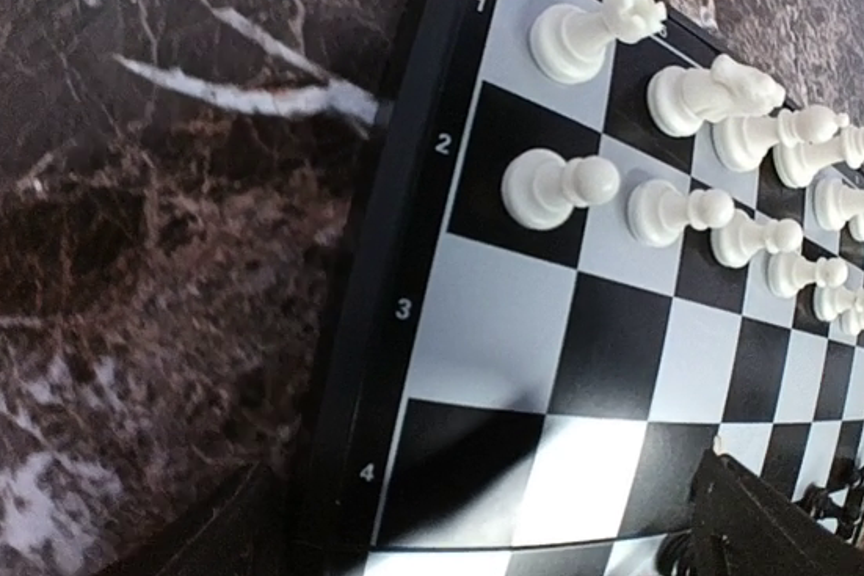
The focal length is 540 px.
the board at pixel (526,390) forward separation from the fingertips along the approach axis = 21 mm
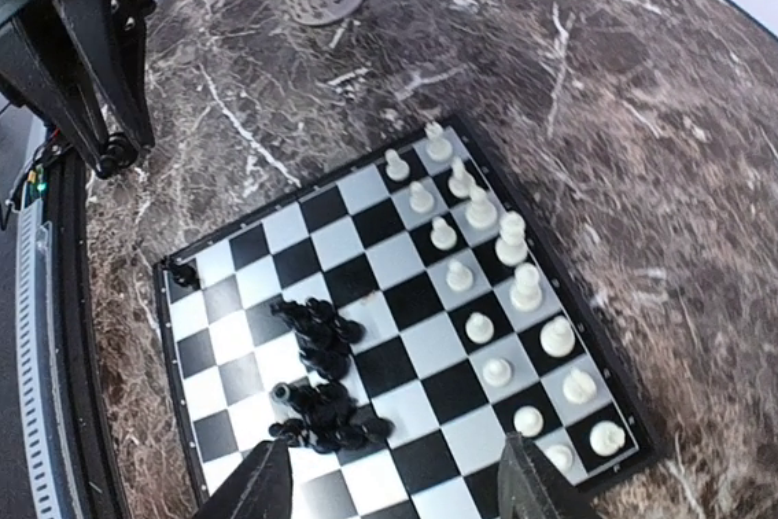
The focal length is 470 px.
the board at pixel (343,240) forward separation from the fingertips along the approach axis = 224 mm
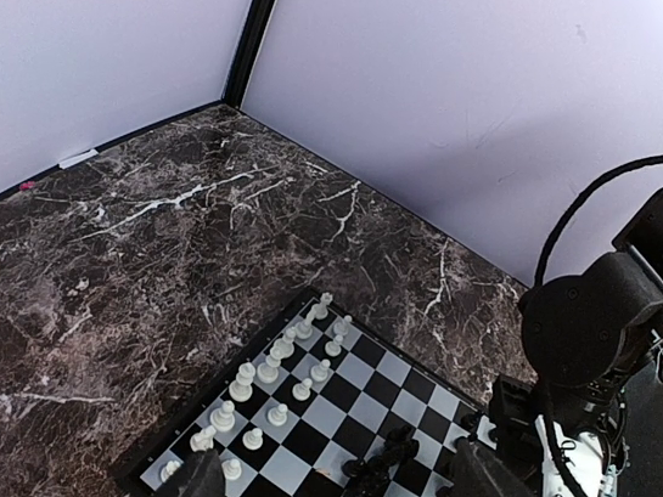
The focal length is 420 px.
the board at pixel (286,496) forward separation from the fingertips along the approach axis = 116 mm
